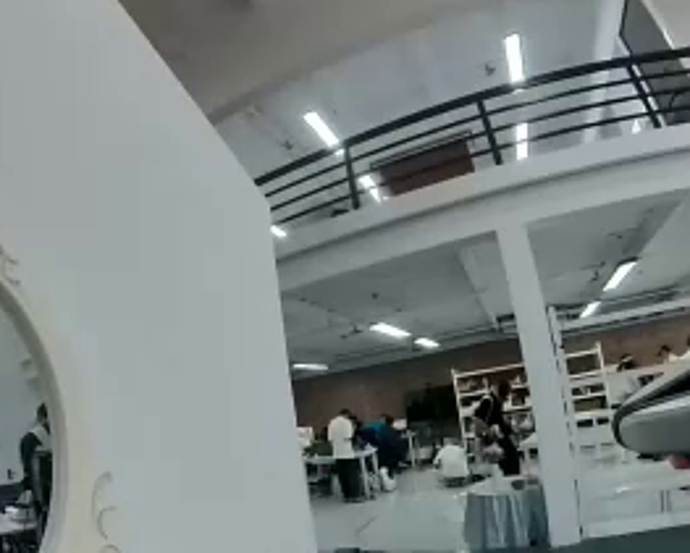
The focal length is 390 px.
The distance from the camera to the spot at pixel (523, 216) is 2.72m.
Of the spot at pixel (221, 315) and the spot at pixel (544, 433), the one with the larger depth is the spot at pixel (544, 433).
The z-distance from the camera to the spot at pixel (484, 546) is 2.31m.
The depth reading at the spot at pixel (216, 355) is 0.97m.
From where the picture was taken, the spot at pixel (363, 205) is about 3.48m away.
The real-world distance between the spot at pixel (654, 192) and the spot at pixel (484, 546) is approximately 2.81m.
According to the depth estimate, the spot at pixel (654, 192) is 2.38m from the camera.
